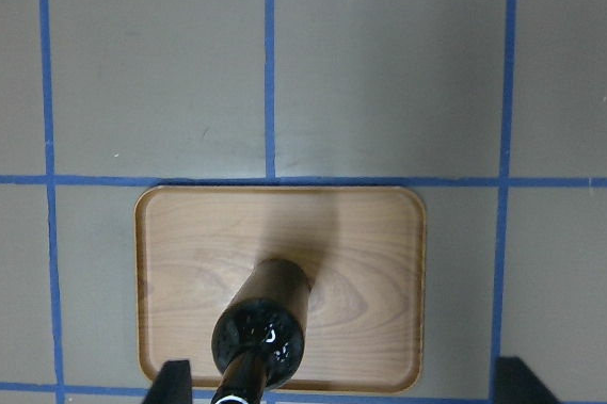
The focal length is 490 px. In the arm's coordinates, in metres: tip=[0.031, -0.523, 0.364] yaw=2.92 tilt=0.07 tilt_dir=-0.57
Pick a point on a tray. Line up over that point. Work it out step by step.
Tray: at (355, 239)
Spot straight below the gripper: (334, 217)
Offset right in the image ≈ 0.023 m
Offset up in the image ≈ -0.024 m
Image right, in the arm's axes = (cos(yaw), sin(yaw)) = (cos(2.92), sin(2.92)) = (-0.976, 0.220)
Image up, in the arm's axes = (-sin(yaw), cos(yaw)) = (-0.220, -0.976)
Move = offset right × image right + offset up × image up = 0.023 × (-0.976, 0.220) + (-0.024) × (-0.220, -0.976) = (-0.017, 0.028) m
Goal = tip + move = (0.031, -0.523) + (-0.017, 0.028) = (0.014, -0.495) m
Length of the move = √((-0.017)² + 0.028²) = 0.033 m
Lined up before moving (within 0.02 m)? 0.033 ≥ 0.02, so no
